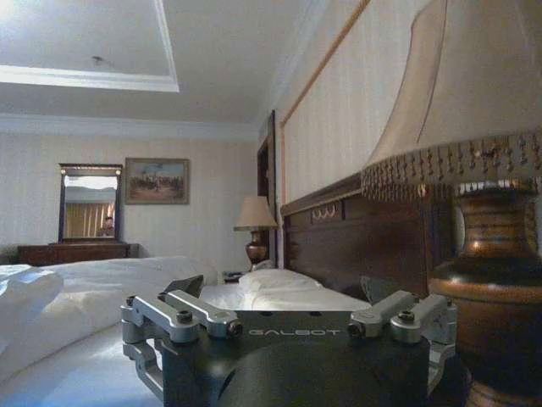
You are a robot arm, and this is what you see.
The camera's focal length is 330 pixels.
Question: Distance between point (x=327, y=66) and point (x=279, y=274) please
Measure in meters. Digits only.
Answer: 1.30

Question: In this image, which is closer: point (x=176, y=37) or point (x=284, y=134)?
Answer: point (x=176, y=37)

Question: Next, the distance between point (x=124, y=158) and point (x=495, y=42). Measure in meters. Digits only.
Answer: 4.40

